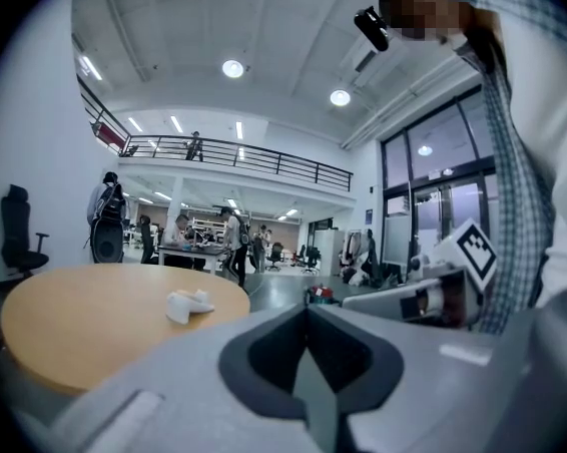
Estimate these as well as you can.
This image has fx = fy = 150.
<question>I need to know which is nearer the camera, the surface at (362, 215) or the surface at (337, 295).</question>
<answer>surface at (337, 295)</answer>
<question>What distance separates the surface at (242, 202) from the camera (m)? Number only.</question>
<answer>5.56</answer>
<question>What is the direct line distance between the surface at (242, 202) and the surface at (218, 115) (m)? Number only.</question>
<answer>3.20</answer>
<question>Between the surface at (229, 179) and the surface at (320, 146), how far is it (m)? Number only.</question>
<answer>3.10</answer>
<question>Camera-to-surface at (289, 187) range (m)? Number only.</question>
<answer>3.99</answer>
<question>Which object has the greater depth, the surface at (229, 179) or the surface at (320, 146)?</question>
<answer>surface at (320, 146)</answer>
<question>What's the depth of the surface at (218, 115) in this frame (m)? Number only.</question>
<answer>4.33</answer>
